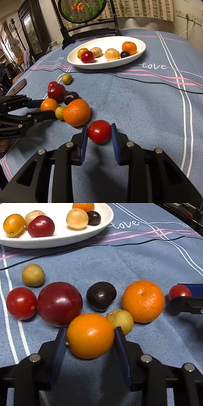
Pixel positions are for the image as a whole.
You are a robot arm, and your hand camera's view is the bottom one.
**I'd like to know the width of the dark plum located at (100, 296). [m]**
about 0.027 metres

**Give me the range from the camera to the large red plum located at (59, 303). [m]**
about 0.118 metres

